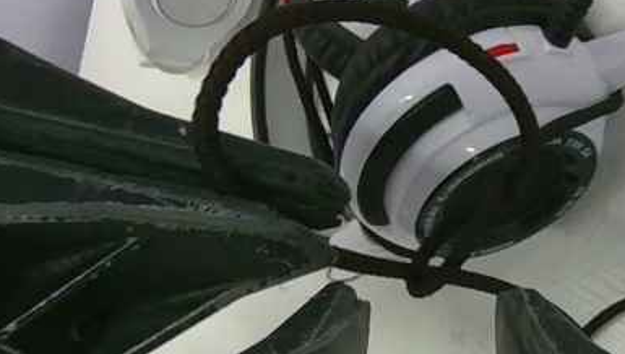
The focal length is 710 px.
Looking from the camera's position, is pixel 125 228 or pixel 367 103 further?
pixel 367 103

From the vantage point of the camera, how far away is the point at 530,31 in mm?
207

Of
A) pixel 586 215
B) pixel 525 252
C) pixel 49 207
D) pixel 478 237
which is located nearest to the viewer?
pixel 49 207

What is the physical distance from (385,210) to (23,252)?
0.369ft

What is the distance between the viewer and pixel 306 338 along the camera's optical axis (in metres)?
0.107

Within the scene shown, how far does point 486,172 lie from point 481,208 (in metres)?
0.017

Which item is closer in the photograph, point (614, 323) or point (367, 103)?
point (367, 103)

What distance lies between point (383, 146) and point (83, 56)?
531 mm

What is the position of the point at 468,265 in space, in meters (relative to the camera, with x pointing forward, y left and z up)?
(0.306, -0.069, -0.039)

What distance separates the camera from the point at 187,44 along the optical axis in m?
0.461

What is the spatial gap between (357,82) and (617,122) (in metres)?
0.106

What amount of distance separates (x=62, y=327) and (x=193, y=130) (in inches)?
2.40

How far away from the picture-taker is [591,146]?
0.720ft

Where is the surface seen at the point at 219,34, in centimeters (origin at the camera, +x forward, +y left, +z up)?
(46.4, 5.5, 8.8)

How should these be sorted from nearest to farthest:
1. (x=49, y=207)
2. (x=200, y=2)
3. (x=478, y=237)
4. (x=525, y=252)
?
(x=49, y=207) → (x=478, y=237) → (x=525, y=252) → (x=200, y=2)

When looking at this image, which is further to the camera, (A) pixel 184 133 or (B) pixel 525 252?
(B) pixel 525 252

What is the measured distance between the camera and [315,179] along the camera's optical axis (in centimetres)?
13.9

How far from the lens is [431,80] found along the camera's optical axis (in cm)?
20.5

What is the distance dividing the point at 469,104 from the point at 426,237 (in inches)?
1.94

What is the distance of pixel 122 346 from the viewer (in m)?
0.170

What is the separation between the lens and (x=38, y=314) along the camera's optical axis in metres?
0.164

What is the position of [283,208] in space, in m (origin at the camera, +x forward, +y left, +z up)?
(0.140, 0.005, -0.006)

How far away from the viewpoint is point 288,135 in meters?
0.413
